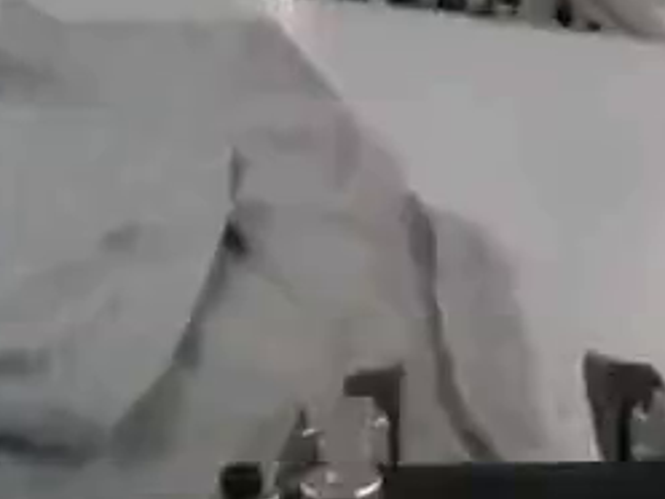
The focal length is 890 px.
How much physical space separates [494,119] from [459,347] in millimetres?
231

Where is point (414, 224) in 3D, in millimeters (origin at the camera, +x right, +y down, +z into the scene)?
(39, -12, 418)

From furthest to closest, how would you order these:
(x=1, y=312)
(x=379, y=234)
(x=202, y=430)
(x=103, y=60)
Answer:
(x=103, y=60), (x=379, y=234), (x=1, y=312), (x=202, y=430)

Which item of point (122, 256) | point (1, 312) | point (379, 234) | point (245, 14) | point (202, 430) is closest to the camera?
point (202, 430)

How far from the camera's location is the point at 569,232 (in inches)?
17.06

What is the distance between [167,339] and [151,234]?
0.067m

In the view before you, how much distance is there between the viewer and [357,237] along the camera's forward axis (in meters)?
0.403

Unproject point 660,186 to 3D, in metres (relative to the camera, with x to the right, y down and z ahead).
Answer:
(0.190, -0.036, 0.492)

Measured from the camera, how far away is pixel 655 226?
1.473 feet

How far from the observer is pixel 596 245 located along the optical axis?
0.424 meters

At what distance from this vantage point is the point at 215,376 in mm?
316

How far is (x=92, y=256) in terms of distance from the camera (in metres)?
0.364

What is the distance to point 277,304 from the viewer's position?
35.6 cm

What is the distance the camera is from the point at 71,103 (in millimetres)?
471

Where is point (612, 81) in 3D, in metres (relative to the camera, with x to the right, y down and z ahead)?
(0.208, -0.124, 0.632)

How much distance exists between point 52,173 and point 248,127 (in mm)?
103

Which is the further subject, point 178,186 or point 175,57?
point 175,57

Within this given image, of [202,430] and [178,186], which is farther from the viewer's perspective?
[178,186]

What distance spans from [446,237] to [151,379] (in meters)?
0.159

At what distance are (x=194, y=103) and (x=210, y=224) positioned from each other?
0.392 feet

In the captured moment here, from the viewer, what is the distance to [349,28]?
63.4cm

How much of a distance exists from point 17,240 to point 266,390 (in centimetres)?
12.4

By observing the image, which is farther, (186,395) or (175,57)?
(175,57)
